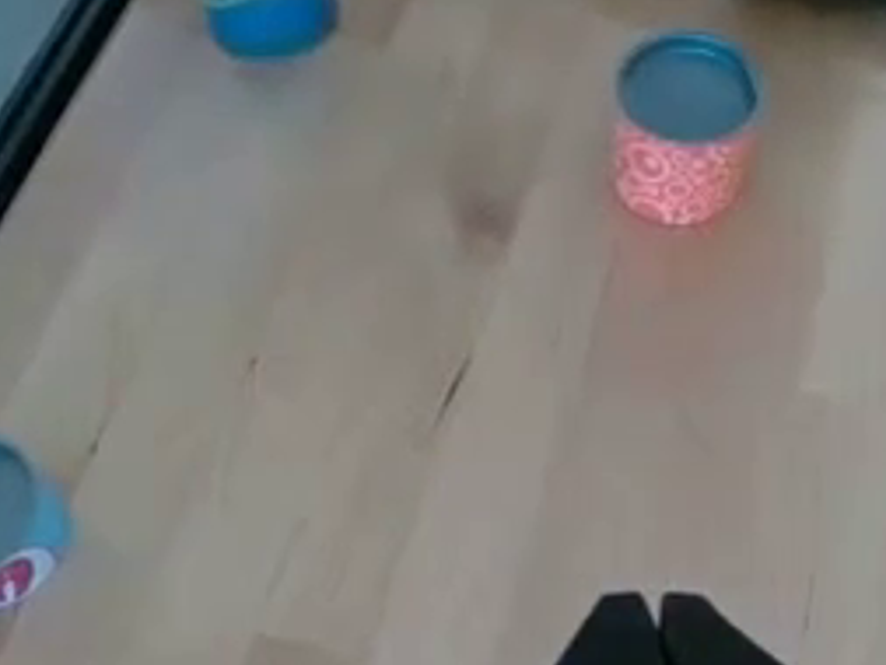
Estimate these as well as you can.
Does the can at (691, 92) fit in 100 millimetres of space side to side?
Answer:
Yes.
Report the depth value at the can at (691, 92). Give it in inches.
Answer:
About 19.5 inches.
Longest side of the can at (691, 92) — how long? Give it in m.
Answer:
About 0.084 metres.
